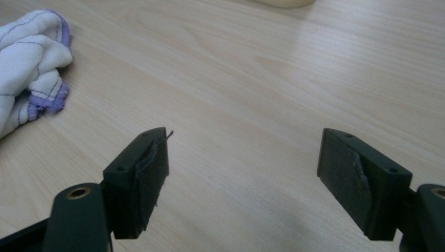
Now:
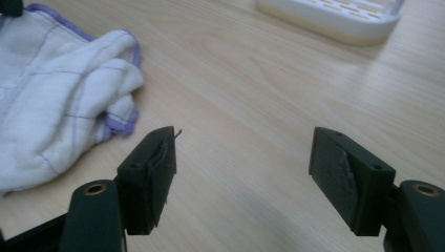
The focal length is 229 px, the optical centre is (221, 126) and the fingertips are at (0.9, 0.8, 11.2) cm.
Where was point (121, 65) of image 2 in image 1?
[40, 40]
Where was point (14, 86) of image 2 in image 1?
out of view
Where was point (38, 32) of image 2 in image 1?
out of view
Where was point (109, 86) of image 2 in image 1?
[27, 61]
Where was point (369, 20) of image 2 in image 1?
out of view
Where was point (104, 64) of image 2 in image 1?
[19, 40]
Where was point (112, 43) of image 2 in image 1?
[30, 20]
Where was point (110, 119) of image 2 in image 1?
[34, 96]
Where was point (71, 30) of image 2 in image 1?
out of view
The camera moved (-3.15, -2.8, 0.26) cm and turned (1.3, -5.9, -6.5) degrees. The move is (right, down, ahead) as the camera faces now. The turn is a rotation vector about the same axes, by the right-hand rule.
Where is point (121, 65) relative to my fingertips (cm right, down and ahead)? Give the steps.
Same point in image 1: (40, 40)
Lens distortion: small
Without the rotation = (40, 40) rotated by (-1.3, 5.9, 6.5) degrees = (86, 34)
Parallax in x = 86 - 121 = -35 px
Pixels from centre = 86 - 221 = -135 px
Depth = (focal length × move right - pixels from centre × move ahead) / parallax = (229 × (-3.15) - (-135) × 0.26) / (-35) = (-721.35 - (-35.1)) / (-35) = -686.25 / (-35) = 19.6 cm
Right of the camera ≈ -8.7 cm
Down from the camera ≈ -5.3 cm
From the fingertips = (right, down, depth) - fingertips = (-8.7, -5.3, 19.6) - (0.9, 0.8, 11.2) = (-9.6, -6.1, 8.4) cm
Would closing now pinch that exact spot? no
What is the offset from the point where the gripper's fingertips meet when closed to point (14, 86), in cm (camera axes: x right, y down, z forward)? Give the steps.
Same point in image 1: out of view, so can't triangulate
Depth by eye ≈ 19.5 cm
Right of the camera ≈ -17.9 cm
Down from the camera ≈ -3.5 cm
From the fingertips = (right, down, depth) - fingertips = (-17.9, -3.5, 19.5) - (0.9, 0.8, 11.2) = (-18.8, -4.3, 8.3) cm
Would closing now pinch that exact spot? no
